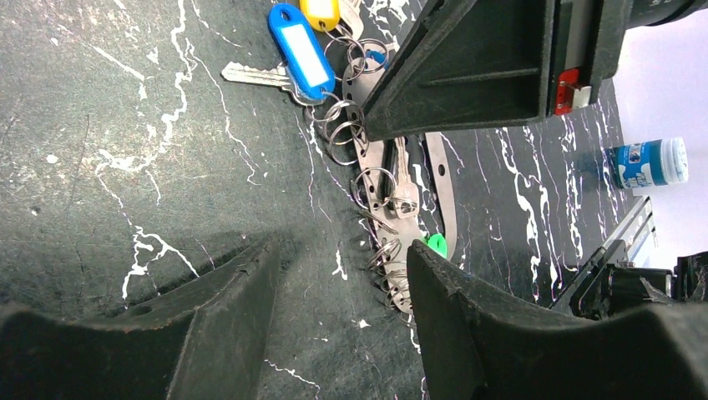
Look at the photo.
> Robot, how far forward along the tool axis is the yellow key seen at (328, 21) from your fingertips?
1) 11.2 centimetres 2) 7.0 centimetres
1) 11.2 centimetres
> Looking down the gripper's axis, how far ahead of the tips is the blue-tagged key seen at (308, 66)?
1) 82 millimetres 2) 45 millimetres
1) 82 millimetres
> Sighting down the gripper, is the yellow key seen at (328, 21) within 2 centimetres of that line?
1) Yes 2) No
2) No
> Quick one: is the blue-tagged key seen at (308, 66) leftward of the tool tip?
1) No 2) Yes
2) Yes
